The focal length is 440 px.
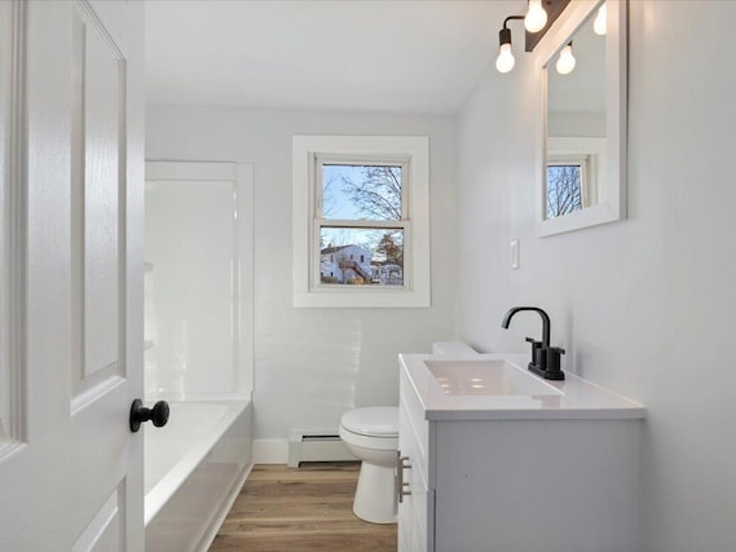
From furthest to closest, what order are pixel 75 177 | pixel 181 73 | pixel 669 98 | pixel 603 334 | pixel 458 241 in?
pixel 458 241 > pixel 181 73 > pixel 603 334 > pixel 669 98 > pixel 75 177

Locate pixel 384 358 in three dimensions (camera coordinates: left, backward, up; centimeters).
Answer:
(-11, -282, -53)

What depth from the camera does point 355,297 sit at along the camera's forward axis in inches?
110

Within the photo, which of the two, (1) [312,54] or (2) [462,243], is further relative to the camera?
(2) [462,243]

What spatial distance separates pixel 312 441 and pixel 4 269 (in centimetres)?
252

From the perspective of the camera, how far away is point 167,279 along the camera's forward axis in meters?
2.73

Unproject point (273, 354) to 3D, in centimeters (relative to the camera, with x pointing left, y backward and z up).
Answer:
(60, -278, -50)

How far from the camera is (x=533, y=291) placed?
1.61 meters

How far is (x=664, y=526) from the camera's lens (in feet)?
2.98

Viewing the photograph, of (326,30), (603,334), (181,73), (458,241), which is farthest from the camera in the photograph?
(458,241)

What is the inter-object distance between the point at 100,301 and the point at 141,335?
207 millimetres

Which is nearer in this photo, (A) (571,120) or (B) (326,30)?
(A) (571,120)

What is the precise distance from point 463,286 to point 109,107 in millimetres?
2209

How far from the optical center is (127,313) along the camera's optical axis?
80 centimetres

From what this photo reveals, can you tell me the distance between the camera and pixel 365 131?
9.21ft

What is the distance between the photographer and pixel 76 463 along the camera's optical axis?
2.00ft

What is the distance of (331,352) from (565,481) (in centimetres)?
197

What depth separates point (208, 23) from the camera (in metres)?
1.89

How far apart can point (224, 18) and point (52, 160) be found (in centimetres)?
162

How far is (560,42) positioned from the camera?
54.1 inches

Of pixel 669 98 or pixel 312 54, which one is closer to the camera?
pixel 669 98

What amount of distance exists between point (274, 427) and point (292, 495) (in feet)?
1.72

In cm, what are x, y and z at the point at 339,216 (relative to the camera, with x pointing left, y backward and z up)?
(19, -288, 39)
